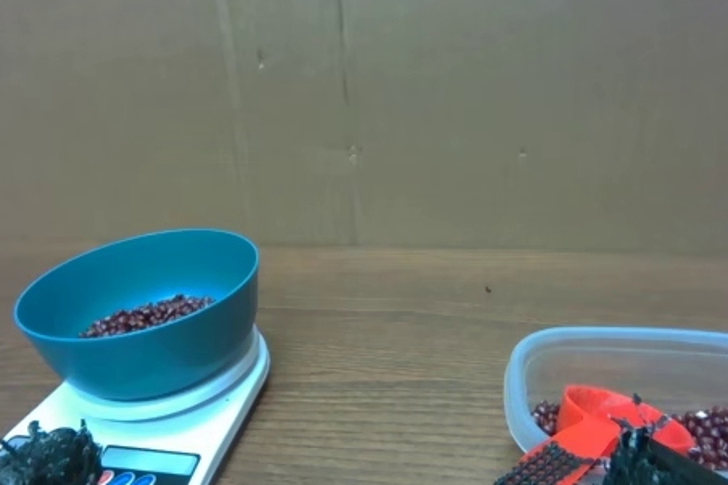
Prompt: Is the white scale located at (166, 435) positioned less than 0.5 m from the arm's fingertips? Yes or no?
Response: yes

Prompt: Please say whether the bowl located at (139, 364) lies to the right of the robot's hand. Yes or no?
Response: no

Prompt: Need depth of the bowl located at (139, 364) from the camera. (Unit: m) Number only.
Response: 0.317

